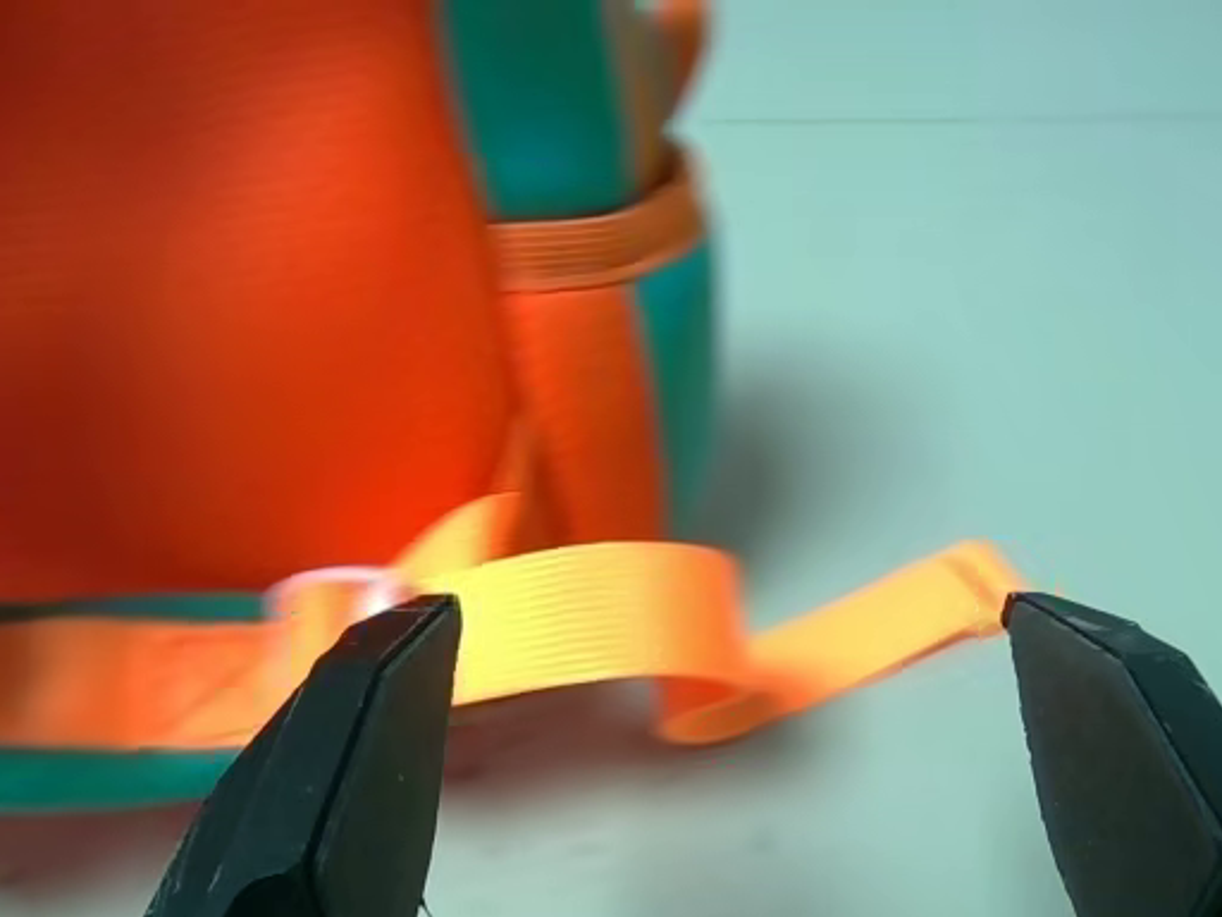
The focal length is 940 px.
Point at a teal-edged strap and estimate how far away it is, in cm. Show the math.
Location: (533, 60)
Edge pixels: (461, 118), (619, 89)
Size in the image = sqrt((619 - 461)**2 + (118 - 89)**2) = 161 px
Actual size ~ 2.8 cm
Distance = focal length * actual size / size in the image = 940 * 2.8 / 161 = 16.3 cm
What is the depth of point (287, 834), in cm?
7.8
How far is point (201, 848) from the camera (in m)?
0.078
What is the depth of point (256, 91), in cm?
15.5
